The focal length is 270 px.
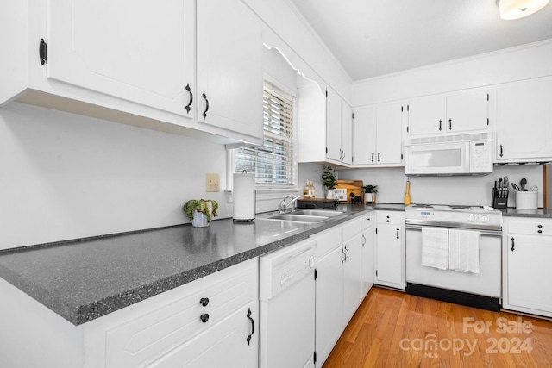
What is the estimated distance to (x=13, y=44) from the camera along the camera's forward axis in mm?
799

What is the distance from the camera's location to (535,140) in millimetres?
2652

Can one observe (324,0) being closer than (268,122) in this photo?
Yes

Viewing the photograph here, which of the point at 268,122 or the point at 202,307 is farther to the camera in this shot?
the point at 268,122

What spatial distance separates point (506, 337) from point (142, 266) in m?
2.74

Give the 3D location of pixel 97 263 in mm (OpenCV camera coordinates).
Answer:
(-553, 245, 828)

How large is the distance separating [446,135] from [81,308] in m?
3.48

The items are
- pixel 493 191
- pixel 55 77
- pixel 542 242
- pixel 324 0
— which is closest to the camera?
pixel 55 77

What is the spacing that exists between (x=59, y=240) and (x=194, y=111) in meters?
0.74

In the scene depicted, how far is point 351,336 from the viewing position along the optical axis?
211 centimetres

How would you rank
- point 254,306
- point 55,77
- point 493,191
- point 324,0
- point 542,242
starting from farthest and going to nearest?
point 493,191 > point 542,242 > point 324,0 > point 254,306 > point 55,77

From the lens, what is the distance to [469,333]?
2.15 metres

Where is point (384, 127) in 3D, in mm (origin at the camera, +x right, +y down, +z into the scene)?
(1371, -710, 3391)

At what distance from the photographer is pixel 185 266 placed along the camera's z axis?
80 cm

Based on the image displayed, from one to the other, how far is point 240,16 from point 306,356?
6.22ft

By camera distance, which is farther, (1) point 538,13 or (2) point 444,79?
(2) point 444,79

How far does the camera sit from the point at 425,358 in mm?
1848

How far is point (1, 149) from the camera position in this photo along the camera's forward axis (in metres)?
0.91

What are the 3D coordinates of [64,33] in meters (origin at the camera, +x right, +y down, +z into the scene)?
(-0.61, -0.44, 0.77)

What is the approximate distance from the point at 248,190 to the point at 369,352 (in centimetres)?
144

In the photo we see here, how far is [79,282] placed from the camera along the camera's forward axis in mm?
665

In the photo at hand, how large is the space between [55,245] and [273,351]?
98cm

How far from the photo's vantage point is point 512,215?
7.98 feet
